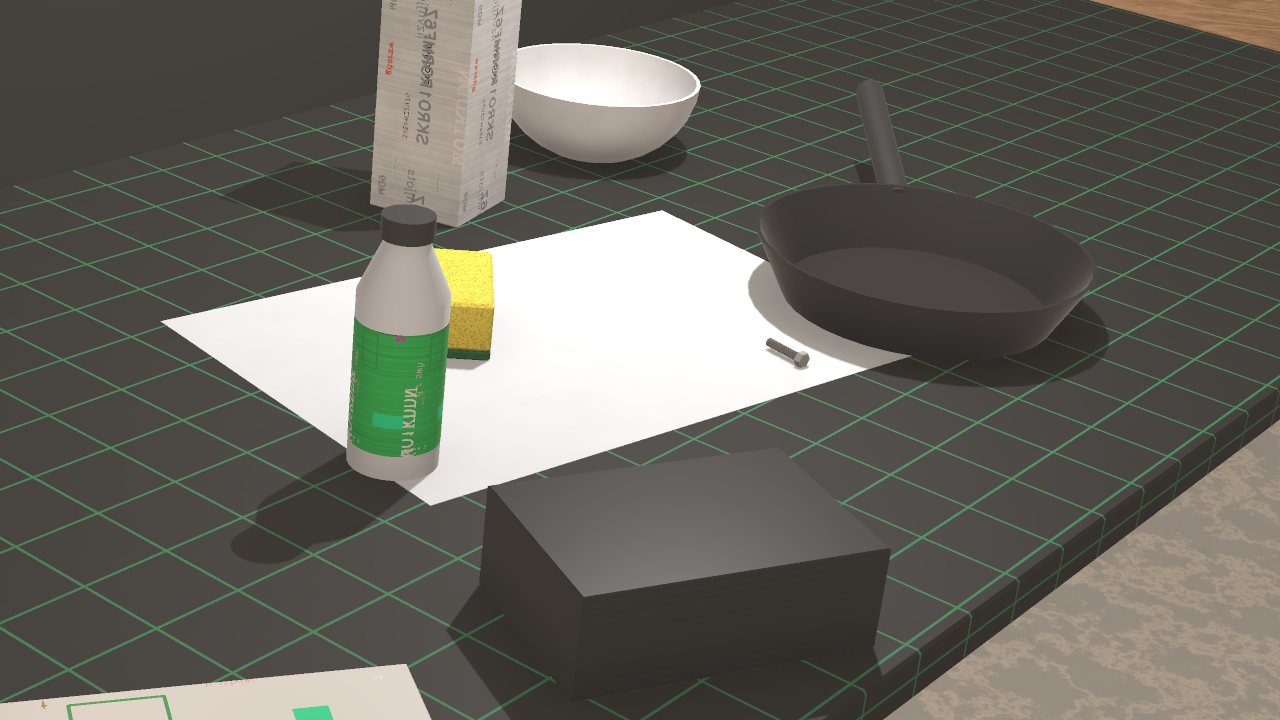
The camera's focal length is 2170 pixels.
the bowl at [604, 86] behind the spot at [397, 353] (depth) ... 0.64 m
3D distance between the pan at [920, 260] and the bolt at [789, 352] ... 0.23 m
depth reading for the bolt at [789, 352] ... 1.42 m
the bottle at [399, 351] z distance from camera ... 1.18 m
